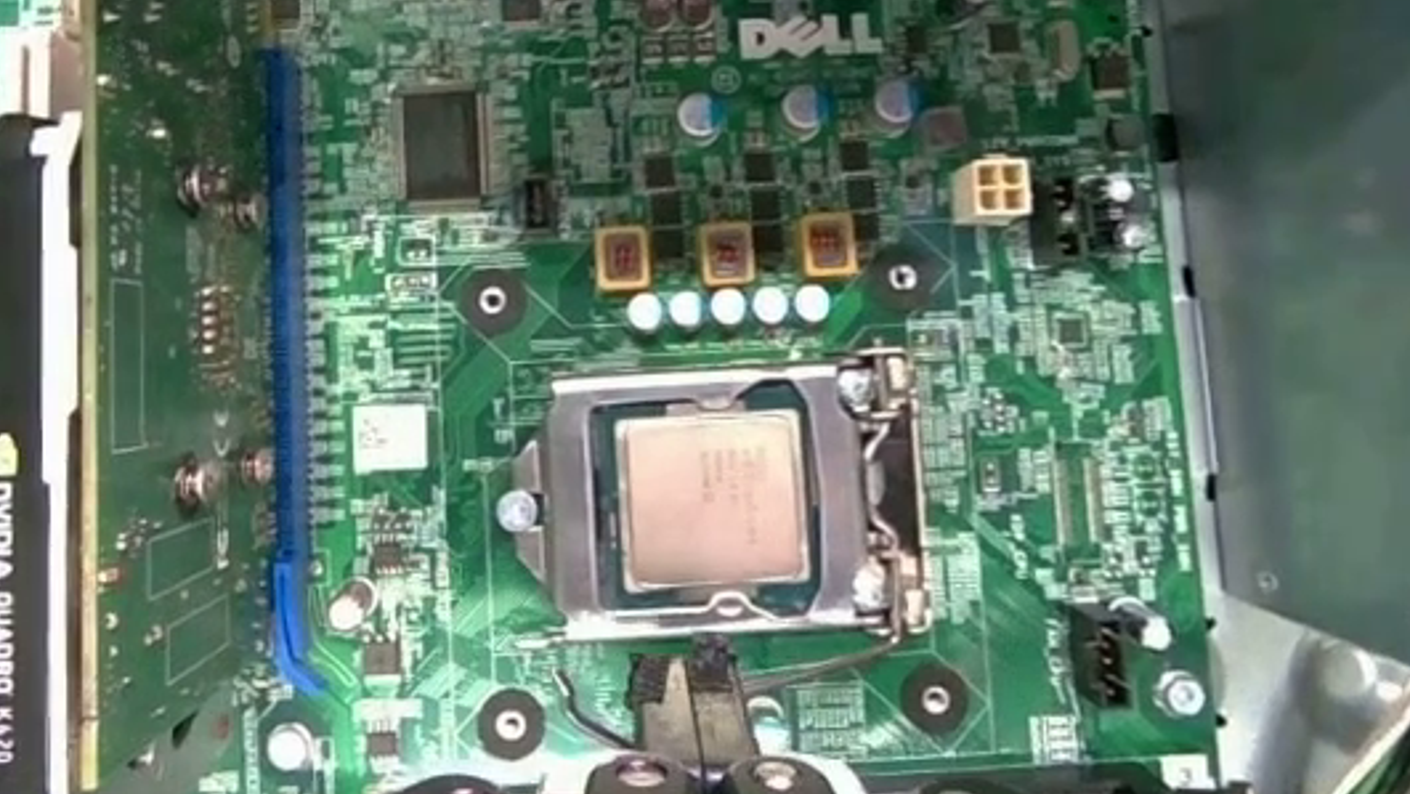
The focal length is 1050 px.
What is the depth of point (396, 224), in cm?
19.4
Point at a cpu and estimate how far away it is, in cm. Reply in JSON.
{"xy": [712, 505], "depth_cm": 18.3}
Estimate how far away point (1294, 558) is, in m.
0.175
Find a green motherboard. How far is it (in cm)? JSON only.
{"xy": [829, 115], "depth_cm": 19.5}
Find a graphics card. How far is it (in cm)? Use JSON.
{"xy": [35, 543], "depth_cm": 11.9}
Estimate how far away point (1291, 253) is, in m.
0.172
